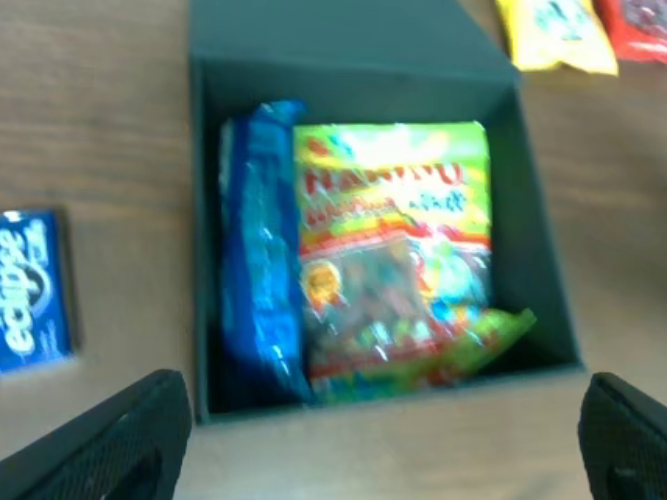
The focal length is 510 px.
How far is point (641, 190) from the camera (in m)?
0.440
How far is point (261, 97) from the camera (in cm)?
29.8
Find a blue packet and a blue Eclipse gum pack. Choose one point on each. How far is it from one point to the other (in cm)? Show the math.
Blue packet: pixel (261, 265), depth ≈ 27.0 cm
Blue Eclipse gum pack: pixel (14, 250), depth ≈ 25.5 cm
Gap across the image ≈ 12.3 cm
Depth gap = 27.0 - 25.5 = 1.5 cm
Straight-line distance = √(gap across the image² + depth gap²) = √(12.3² + 1.5²) = 12.4 cm
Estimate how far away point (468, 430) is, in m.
0.321
